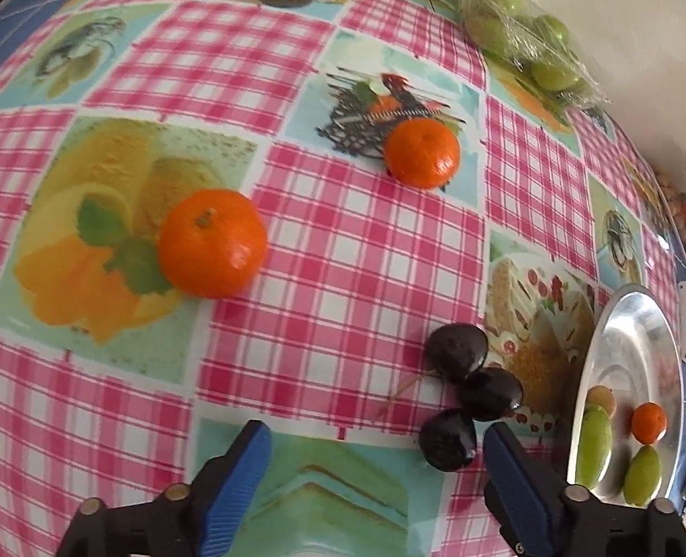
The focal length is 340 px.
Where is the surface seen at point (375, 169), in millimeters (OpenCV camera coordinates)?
(15, -57, 165)

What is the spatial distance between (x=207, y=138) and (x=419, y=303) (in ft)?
0.42

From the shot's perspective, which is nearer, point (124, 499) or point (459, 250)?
point (124, 499)

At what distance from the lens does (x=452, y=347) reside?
0.431ft

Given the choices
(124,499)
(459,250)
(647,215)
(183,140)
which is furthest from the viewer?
(647,215)

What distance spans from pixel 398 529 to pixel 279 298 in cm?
11.6

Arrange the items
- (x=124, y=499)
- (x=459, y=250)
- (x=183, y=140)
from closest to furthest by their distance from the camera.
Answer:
1. (x=124, y=499)
2. (x=183, y=140)
3. (x=459, y=250)

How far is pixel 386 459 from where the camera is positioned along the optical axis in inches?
4.98

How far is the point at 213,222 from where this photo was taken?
100 mm

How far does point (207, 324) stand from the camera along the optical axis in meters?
0.12

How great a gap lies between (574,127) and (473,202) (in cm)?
21.8

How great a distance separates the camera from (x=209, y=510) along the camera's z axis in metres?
0.06

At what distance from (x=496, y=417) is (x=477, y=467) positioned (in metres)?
0.03

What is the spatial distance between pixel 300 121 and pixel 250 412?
140mm

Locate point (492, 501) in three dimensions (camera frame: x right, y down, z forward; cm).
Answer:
(6.7, 9.9, 11.4)

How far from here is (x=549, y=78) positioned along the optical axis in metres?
0.24

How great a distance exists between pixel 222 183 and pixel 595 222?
0.28 metres

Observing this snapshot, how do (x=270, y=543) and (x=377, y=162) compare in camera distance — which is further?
(x=377, y=162)

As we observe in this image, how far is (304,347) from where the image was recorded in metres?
0.13

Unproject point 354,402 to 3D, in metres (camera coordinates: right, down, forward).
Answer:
(0.004, 0.050, 0.130)

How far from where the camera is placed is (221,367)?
0.12m

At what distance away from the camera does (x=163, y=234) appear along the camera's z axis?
10.1 centimetres

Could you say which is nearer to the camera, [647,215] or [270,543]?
[270,543]
